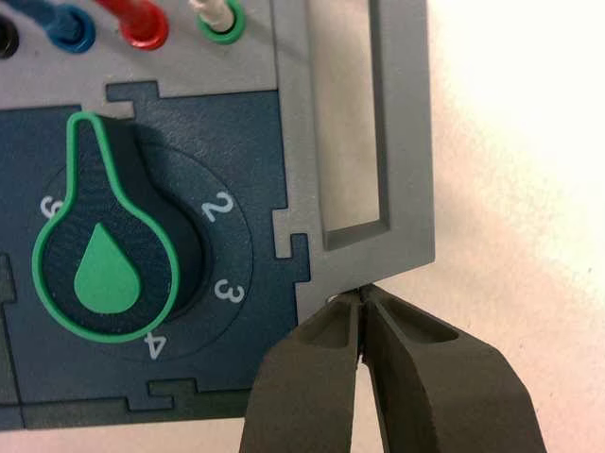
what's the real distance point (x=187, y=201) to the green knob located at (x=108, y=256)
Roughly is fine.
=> About 27 mm, straight-line.
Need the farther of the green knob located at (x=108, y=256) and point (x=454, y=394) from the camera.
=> The green knob located at (x=108, y=256), I'd say.
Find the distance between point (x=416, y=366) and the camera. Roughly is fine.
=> Its depth is about 76 mm.
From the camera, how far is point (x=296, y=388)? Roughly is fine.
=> 73 mm.
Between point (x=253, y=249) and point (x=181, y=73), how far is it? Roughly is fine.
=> I get 58 mm.
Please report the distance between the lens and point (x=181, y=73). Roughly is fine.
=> 122 mm from the camera.
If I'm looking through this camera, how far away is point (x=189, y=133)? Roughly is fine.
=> Point (x=189, y=133) sits about 125 mm away.
